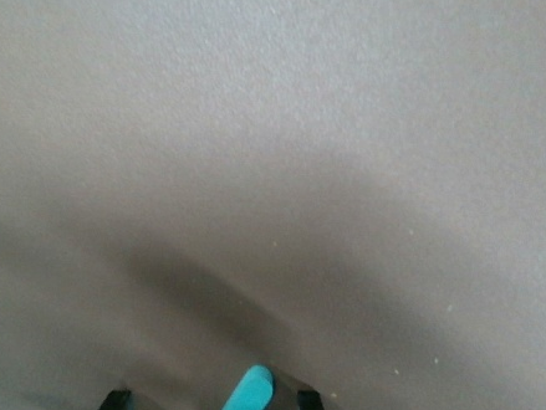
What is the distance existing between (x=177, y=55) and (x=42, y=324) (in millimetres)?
92

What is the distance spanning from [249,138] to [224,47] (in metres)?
0.026

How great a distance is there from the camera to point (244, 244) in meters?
0.143

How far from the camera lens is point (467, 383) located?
0.493ft

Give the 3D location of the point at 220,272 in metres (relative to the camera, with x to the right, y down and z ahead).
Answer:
(-0.016, 0.021, 0.144)

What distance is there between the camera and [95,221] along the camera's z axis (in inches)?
5.54

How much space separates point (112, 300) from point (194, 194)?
0.138ft

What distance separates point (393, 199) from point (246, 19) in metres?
0.065

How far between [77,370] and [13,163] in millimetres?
68

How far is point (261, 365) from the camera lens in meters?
0.148

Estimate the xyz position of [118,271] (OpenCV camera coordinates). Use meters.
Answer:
(-0.047, 0.020, 0.143)

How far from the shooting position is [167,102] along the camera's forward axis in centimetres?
13.6

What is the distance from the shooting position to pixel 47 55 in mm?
134

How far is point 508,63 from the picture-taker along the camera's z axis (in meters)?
0.137

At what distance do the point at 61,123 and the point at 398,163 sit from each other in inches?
3.83

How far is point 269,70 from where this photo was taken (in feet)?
0.446

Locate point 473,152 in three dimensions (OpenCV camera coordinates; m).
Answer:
(0.056, -0.015, 0.140)

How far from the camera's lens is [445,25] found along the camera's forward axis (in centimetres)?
13.6
